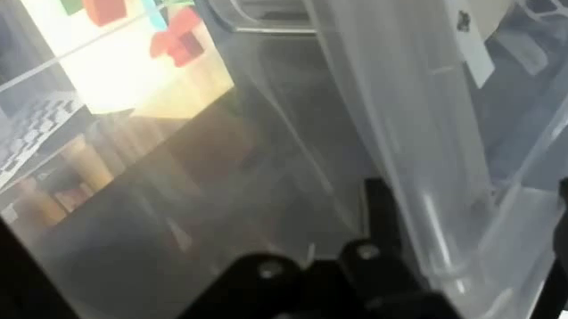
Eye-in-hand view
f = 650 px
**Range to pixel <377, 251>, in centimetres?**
12.4cm

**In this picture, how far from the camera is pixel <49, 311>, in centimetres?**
13.2cm

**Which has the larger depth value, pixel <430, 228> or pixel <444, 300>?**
pixel <430, 228>

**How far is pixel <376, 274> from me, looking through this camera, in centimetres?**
11.6cm

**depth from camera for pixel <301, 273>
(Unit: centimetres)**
12.3cm

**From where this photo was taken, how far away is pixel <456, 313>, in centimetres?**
9.7cm

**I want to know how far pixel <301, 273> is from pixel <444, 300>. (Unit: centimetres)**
3.1cm

